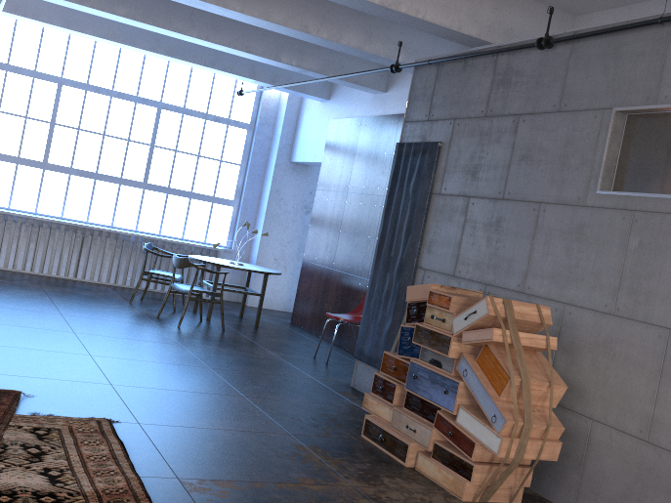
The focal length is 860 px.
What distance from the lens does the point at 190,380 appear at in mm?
7610

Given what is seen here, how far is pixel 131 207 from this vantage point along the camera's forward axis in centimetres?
1409

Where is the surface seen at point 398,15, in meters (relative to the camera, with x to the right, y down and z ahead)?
(0.54, -2.06, 7.50)

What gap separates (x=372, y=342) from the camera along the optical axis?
8446 mm

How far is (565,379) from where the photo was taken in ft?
19.3

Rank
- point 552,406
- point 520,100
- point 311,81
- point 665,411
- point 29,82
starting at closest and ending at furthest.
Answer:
point 665,411 → point 552,406 → point 520,100 → point 311,81 → point 29,82

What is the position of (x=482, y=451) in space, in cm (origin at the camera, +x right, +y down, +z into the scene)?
(93, 127, 544)

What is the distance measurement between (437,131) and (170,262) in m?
7.12

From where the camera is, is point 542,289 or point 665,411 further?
point 542,289

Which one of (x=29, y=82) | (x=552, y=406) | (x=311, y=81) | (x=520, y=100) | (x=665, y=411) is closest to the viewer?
(x=665, y=411)

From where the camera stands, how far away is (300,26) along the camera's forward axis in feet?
29.4

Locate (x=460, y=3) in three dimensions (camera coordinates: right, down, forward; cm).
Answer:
(111, -220, 760)

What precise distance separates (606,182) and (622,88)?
0.65 m

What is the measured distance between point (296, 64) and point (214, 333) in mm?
3539

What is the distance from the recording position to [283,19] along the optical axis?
8876 millimetres

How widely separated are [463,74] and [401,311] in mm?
2238

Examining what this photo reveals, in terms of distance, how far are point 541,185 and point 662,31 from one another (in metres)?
1.43

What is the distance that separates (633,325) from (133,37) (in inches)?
352

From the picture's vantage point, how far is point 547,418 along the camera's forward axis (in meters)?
5.42

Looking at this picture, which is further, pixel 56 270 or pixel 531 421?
pixel 56 270

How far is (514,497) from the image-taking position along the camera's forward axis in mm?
5543

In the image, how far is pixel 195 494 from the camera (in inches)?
184

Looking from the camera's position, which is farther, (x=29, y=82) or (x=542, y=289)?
(x=29, y=82)
